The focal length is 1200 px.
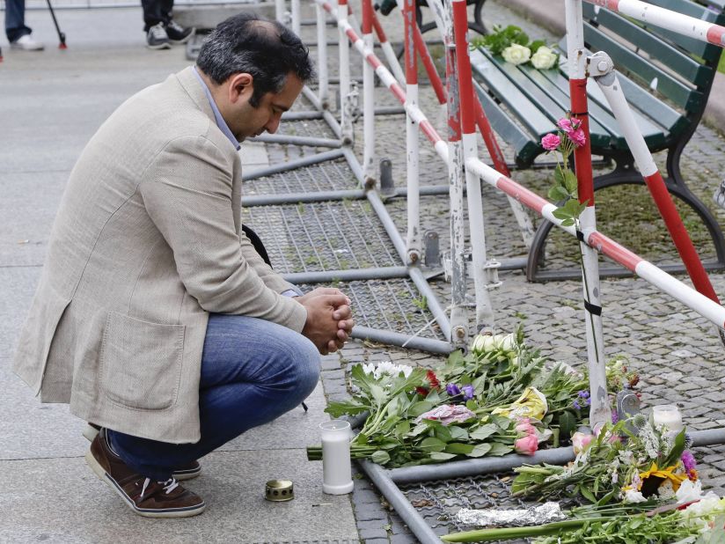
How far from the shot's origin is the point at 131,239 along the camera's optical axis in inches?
114

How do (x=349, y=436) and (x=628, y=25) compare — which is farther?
(x=628, y=25)

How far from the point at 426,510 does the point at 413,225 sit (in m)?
2.00

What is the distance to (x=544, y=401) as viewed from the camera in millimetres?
3387

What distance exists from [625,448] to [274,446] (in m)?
1.03

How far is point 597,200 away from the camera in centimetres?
572

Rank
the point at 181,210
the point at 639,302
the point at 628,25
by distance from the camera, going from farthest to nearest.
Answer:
1. the point at 628,25
2. the point at 639,302
3. the point at 181,210

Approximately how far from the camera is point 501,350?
3651 millimetres

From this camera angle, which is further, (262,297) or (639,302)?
(639,302)

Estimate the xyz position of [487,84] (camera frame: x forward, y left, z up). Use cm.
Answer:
(580, -61, 91)

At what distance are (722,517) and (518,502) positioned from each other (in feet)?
1.95

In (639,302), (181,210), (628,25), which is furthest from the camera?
(628,25)

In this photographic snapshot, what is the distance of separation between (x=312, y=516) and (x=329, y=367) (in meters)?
1.06

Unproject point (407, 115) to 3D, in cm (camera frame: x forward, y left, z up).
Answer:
(478, -18, 62)

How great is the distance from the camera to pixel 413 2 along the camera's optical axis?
183 inches

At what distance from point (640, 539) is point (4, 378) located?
87.3 inches

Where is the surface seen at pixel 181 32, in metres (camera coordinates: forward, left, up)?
(10.56, 1.58, 2.10)

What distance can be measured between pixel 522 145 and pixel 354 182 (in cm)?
162

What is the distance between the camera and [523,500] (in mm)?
3110

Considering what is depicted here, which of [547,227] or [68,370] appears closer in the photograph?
[68,370]

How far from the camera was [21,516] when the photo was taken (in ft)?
10.1

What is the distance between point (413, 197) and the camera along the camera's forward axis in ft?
16.0

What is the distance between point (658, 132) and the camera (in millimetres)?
4695
